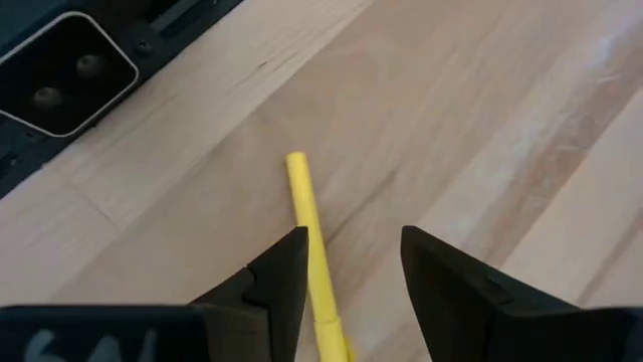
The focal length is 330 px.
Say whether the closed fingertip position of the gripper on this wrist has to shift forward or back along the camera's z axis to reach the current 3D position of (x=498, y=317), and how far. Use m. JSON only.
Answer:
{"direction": "back", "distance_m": 0.053}

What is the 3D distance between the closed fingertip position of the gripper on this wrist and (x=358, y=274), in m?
0.04

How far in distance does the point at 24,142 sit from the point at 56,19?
60mm

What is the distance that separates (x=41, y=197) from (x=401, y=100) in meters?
0.16

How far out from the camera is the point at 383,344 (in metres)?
0.14

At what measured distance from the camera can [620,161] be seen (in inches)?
6.70

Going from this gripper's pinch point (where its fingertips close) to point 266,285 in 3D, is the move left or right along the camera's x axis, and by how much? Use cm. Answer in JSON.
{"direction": "left", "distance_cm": 2.2}

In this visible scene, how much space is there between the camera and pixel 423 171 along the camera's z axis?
154mm

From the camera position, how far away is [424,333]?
88 millimetres

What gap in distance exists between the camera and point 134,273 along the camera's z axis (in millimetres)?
131

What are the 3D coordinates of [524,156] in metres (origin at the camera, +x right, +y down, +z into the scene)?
(0.102, -0.013, 0.163)

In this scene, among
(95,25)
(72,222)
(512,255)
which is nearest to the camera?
(95,25)

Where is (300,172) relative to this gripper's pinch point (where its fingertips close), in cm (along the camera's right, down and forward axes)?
(-2.0, -2.3, 3.1)

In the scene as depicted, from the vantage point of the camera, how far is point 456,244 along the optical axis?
0.497 feet

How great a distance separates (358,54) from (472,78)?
60 millimetres

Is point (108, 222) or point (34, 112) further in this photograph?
point (108, 222)

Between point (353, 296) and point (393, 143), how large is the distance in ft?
0.23

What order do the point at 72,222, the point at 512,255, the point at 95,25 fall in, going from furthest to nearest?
the point at 512,255, the point at 72,222, the point at 95,25

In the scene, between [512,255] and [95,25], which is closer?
[95,25]

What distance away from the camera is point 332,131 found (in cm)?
14.9

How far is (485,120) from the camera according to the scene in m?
0.16

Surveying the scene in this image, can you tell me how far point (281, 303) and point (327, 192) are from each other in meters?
0.08

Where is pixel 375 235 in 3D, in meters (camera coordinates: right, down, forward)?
(0.024, 0.024, 0.146)

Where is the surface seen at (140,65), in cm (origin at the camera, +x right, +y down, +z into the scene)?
(-7.7, -4.9, 13.5)

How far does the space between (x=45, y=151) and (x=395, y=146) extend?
147 millimetres

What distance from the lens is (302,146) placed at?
0.15 m

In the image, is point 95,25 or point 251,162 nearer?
point 95,25
